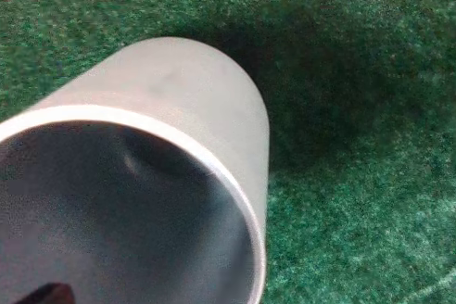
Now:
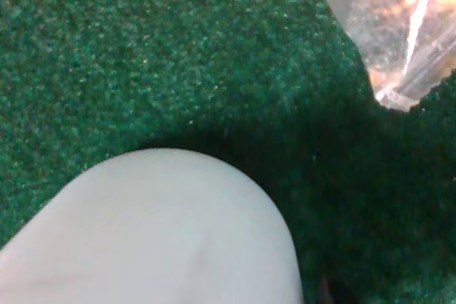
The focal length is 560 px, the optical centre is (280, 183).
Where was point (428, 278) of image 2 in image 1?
[380, 134]
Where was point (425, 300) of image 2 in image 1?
[377, 153]
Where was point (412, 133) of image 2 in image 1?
[367, 16]
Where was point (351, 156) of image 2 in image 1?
[322, 34]
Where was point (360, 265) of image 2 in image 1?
[328, 124]
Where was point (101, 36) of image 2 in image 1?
out of view
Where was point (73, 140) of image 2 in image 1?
[114, 20]
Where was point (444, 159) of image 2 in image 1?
[390, 37]
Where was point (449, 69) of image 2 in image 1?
out of view
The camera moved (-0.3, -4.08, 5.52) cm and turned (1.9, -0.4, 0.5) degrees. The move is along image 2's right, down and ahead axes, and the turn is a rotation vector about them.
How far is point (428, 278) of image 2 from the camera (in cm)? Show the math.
Match in image 1: (380, 134)
Lens distortion: small
With the camera's turn undone = (380, 134) rotated by (-1.9, 0.4, -0.5) degrees = (383, 152)
Shift in y = 152 - 278 = -126 px
Pixels from centre = 152 - 183 = -31 px
Depth = (focal length × move down - pixels from centre × move ahead) / shift = (560 × (-4.08) - (-31) × 5.52) / (-126) = (-2284.8 - (-171.12)) / (-126) = -2113.68 / (-126) = 16.8 cm
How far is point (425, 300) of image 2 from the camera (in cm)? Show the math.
Match in image 1: (377, 153)
Lens distortion: small
With the camera's turn undone = (377, 153) rotated by (-1.9, 0.4, -0.5) degrees = (381, 171)
Shift in y = 171 - 300 = -129 px
Pixels from centre = 171 - 183 = -12 px
Depth = (focal length × move down - pixels from centre × move ahead) / shift = (560 × (-4.08) - (-12) × 5.52) / (-129) = (-2284.8 - (-66.24)) / (-129) = -2218.56 / (-129) = 17.2 cm
